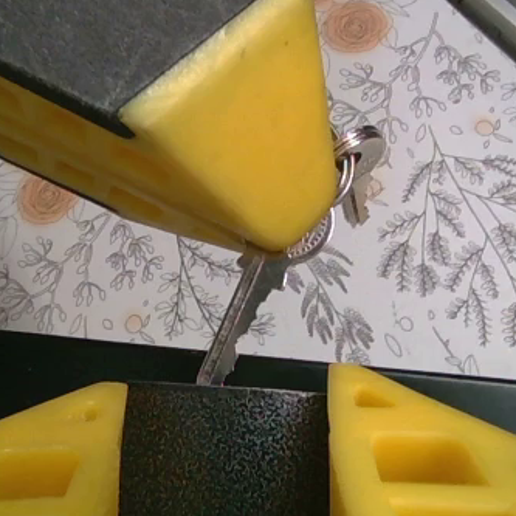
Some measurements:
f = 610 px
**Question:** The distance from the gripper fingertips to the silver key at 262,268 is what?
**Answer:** approximately 0.023 m

